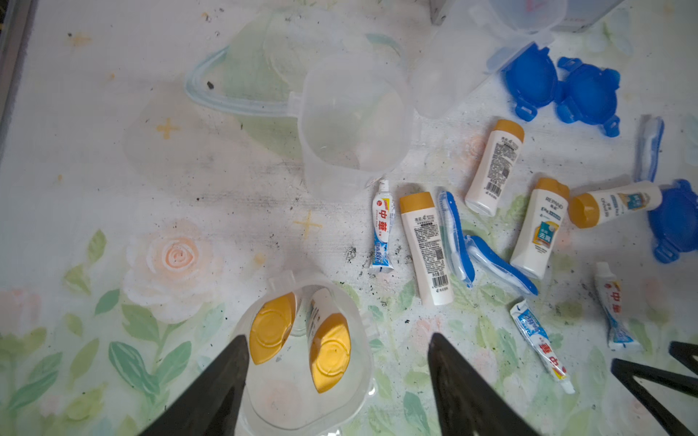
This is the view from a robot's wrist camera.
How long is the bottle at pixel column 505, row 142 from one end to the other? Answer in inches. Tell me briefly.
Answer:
Estimated 4.8 in.
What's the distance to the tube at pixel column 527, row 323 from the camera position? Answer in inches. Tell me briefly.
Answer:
Maybe 11.6 in.
